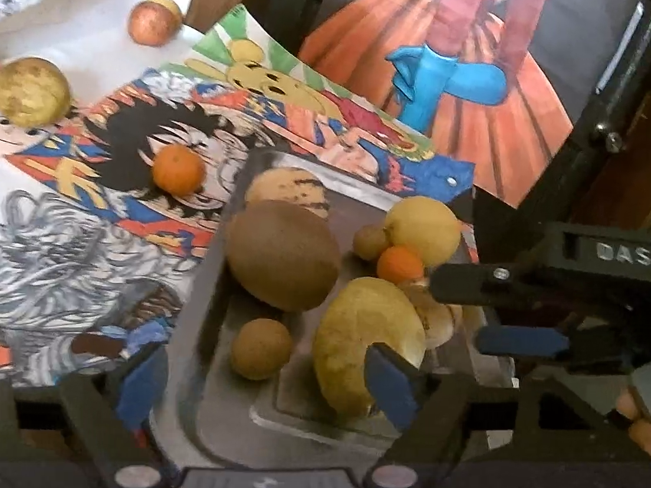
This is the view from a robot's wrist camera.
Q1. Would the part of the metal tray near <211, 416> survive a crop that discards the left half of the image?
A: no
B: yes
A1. A

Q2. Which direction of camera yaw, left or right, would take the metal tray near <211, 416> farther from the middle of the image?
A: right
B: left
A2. A

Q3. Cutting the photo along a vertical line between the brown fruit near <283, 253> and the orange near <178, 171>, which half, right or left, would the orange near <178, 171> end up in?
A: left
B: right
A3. A

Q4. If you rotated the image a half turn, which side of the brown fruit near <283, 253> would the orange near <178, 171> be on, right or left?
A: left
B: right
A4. B

